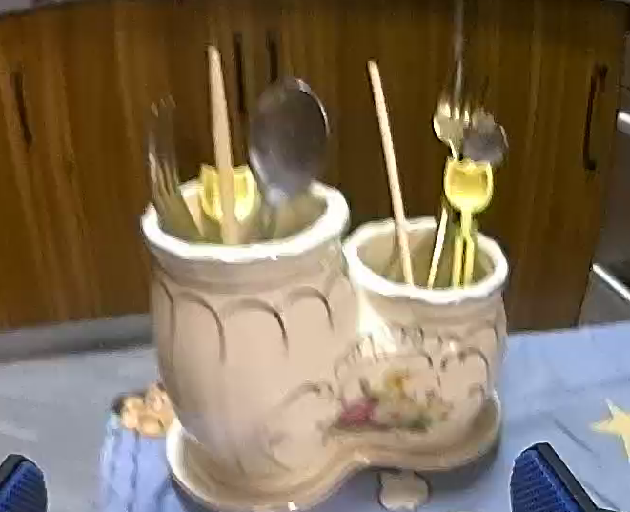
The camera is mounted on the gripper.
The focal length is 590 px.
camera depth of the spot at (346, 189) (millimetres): 1182
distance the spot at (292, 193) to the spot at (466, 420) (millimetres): 140
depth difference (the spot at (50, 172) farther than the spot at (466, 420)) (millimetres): 736
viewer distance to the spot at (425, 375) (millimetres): 256
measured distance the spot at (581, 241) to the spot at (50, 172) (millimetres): 919
